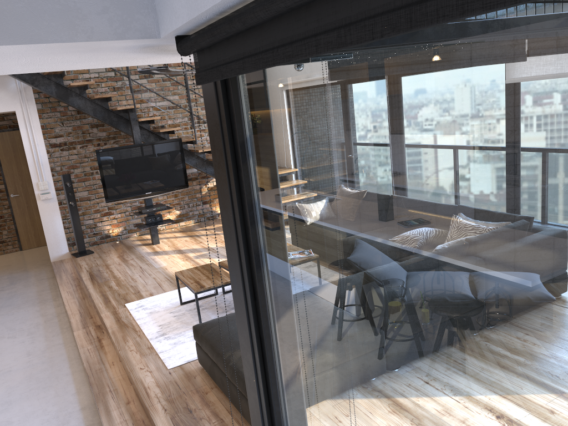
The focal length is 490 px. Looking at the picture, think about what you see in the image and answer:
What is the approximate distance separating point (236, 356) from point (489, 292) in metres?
2.56

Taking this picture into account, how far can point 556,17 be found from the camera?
1.74ft

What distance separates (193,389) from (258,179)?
2551mm

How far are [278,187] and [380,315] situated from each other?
417 mm

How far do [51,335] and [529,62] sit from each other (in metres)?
5.43

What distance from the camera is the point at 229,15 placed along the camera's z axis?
0.92 m

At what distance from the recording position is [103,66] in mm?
1670

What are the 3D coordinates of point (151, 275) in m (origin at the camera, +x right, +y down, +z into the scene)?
(-1.62, 0.67, 5.98)

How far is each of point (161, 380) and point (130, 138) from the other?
16.6 ft

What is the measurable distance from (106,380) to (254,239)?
10.1 ft

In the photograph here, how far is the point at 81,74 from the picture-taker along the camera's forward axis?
23.8 ft

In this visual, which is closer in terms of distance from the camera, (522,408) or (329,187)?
(522,408)

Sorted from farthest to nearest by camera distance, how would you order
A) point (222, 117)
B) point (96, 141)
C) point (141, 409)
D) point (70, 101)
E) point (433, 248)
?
point (96, 141)
point (70, 101)
point (141, 409)
point (222, 117)
point (433, 248)

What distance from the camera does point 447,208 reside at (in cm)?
73

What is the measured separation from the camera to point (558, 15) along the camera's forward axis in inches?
20.8

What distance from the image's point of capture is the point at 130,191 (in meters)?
6.95

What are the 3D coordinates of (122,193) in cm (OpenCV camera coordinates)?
(-227, -38, 690)

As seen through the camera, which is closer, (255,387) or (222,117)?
(222,117)

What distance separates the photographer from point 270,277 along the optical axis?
1352 mm

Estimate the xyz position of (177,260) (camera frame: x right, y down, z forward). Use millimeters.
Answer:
(-1391, 529, 6439)

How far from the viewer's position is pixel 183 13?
104cm

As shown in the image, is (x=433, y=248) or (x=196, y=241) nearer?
(x=433, y=248)

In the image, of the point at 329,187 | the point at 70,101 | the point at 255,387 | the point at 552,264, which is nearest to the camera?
the point at 552,264
